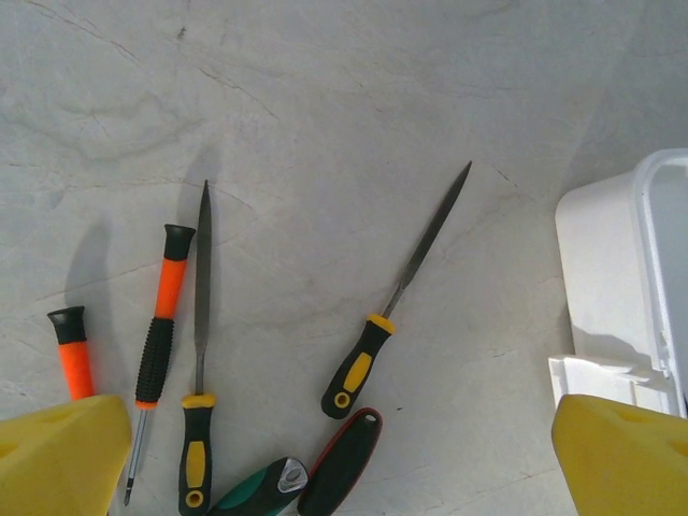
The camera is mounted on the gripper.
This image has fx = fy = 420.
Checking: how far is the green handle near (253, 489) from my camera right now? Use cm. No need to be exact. Approximately 21 cm.
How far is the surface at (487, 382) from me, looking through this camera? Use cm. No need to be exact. Approximately 26 cm.
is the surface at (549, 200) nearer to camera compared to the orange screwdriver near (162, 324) No.
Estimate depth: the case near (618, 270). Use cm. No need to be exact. Approximately 23 cm.
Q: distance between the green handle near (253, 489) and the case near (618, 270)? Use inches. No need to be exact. Approximately 9 in.
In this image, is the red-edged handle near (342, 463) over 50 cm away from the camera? No.
